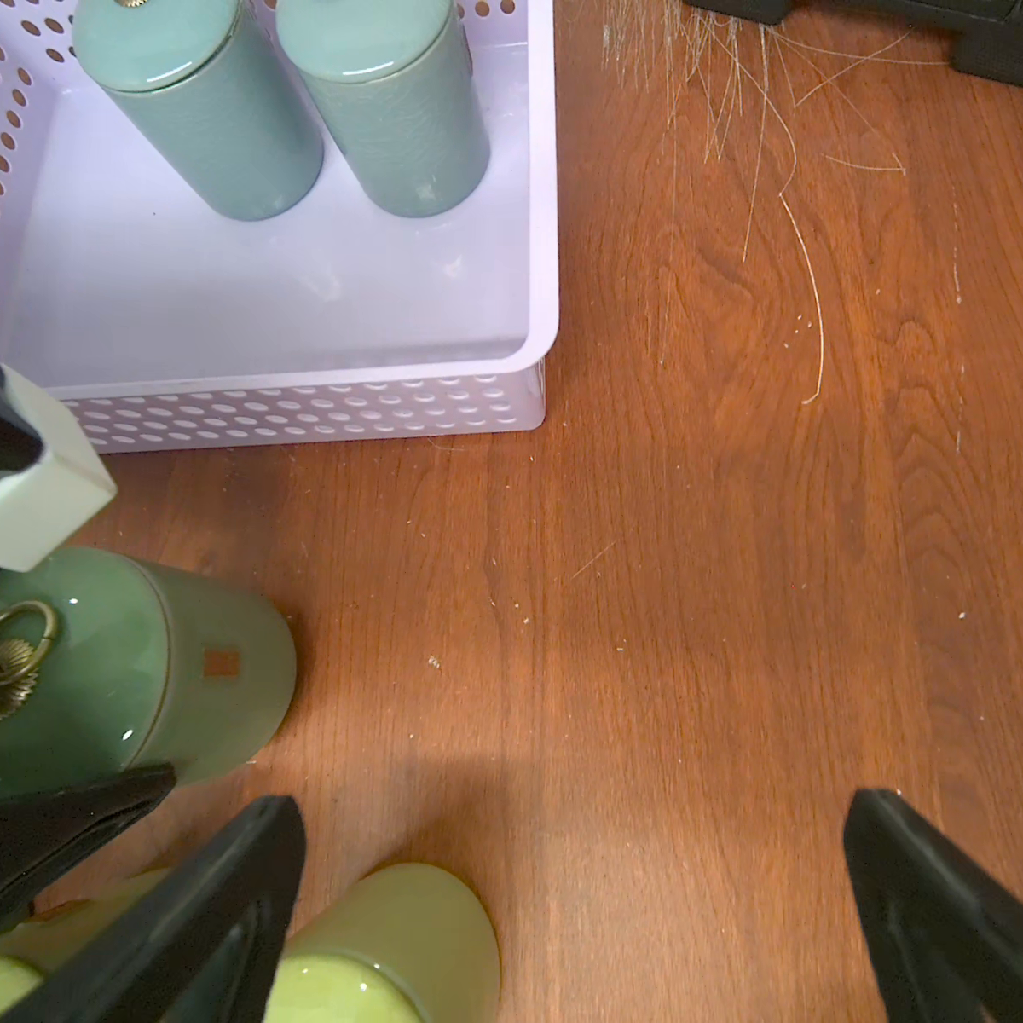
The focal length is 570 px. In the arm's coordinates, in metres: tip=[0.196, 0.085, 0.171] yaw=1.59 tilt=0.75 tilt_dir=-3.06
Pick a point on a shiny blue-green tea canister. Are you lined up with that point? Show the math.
Shiny blue-green tea canister: at (379, 54)
Going straight down, the gripper lands at: (607, 741)
Error right in the image ~ -0.091 m
Error up in the image ~ 0.259 m
Image right, in the arm's axes = (cos(yaw), sin(yaw)) = (cos(1.59), sin(1.59)) = (-0.019, 1.000)
Image up, in the arm's axes = (-sin(yaw), cos(yaw)) = (-1.000, -0.019)
Move = error right * image right + error up * image up = -0.091 * (-0.019, 1.000) + 0.259 * (-1.000, -0.019) = (-0.257, -0.096) m
Target = tip + move = (0.196, 0.085) + (-0.257, -0.096) = (-0.061, -0.011) m
Length of the move = sqrt((-0.257)**2 + (-0.096)**2) = 0.274 m
Lined up (within 0.02 m)? 0.274 >= 0.02, so no
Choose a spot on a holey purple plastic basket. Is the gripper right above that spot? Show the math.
Holey purple plastic basket: at (334, 321)
Going straight down, the gripper lands at: (607, 741)
Error right in the image ~ -0.144 m
Error up in the image ~ 0.195 m
Image right, in the arm's axes = (cos(yaw), sin(yaw)) = (cos(1.59), sin(1.59)) = (-0.019, 1.000)
Image up, in the arm's axes = (-sin(yaw), cos(yaw)) = (-1.000, -0.019)
Move = error right * image right + error up * image up = -0.144 * (-0.019, 1.000) + 0.195 * (-1.000, -0.019) = (-0.192, -0.148) m
Target = tip + move = (0.196, 0.085) + (-0.192, -0.148) = (0.004, -0.063) m
Length of the move = sqrt((-0.192)**2 + (-0.148)**2) = 0.242 m
Lined up (within 0.02 m)? 0.242 >= 0.02, so no
